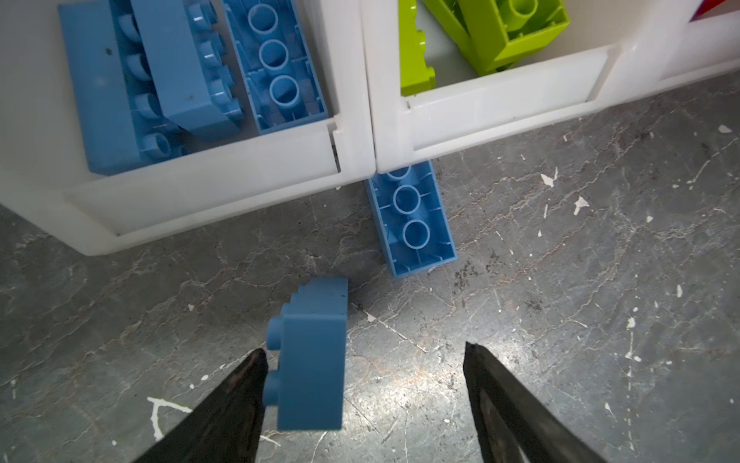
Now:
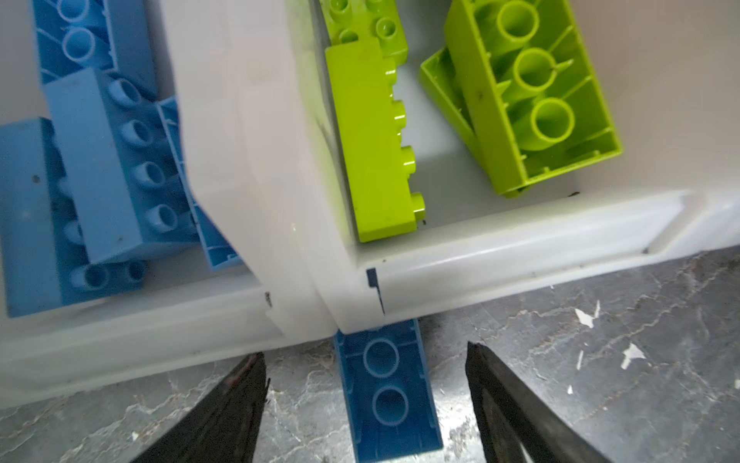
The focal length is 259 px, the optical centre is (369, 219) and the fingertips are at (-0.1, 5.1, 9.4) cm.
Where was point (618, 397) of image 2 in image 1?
[572, 235]
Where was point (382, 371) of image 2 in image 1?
[408, 209]
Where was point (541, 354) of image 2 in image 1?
[518, 208]
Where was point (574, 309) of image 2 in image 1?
[540, 174]
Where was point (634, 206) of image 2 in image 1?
[578, 58]
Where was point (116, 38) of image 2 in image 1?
out of view
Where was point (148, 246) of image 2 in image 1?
[212, 112]
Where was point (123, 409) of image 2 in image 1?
[177, 286]
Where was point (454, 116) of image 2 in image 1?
[448, 19]
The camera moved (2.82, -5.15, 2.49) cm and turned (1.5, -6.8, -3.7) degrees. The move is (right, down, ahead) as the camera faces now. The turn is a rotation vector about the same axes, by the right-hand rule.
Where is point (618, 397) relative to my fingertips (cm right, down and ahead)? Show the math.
Match in image 1: (572, 235)
Lens distortion: small
With the camera's turn undone = (572, 235) rotated by (-1.5, 6.8, 3.7) degrees = (626, 260)
Parallax in y = 260 − 397 = -137 px
Pixels from centre = 260 − 219 = 41 px
Depth = (focal length × move down − pixels from centre × move ahead) / parallax = (259 × (-5.15) − 41 × 2.49) / (-137) = (-1333.85 − 102.09) / (-137) = -1435.94 / (-137) = 10.5 cm
Right of the camera ≈ 10.1 cm
Down from the camera ≈ 6.8 cm
From the fingertips = (right, down, depth) − fingertips = (10.1, 6.8, 10.5) − (-0.1, 5.1, 9.4) = (10.2, 1.7, 1.1) cm
Between the fingers? no
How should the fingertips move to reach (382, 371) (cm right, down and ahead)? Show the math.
Match in image 1: (408, 209)
Lens distortion: small
With the camera's turn undone = (408, 209) rotated by (-1.5, 6.8, 3.7) degrees = (440, 219)
Parallax in y = 219 − 371 = -152 px
Pixels from centre = 219 − 219 = 0 px
Depth = (focal length × move down − pixels from centre × move ahead) / parallax = (259 × (-5.15) − 0 × 2.49) / (-152) = (-1333.85 − 0) / (-152) = -1333.85 / (-152) = 8.8 cm
Right of the camera ≈ 0.4 cm
Down from the camera ≈ 4.8 cm
From the fingertips = (right, down, depth) − fingertips = (0.4, 4.8, 8.8) − (-0.1, 5.1, 9.4) = (0.5, -0.3, -0.6) cm
Between the fingers? yes
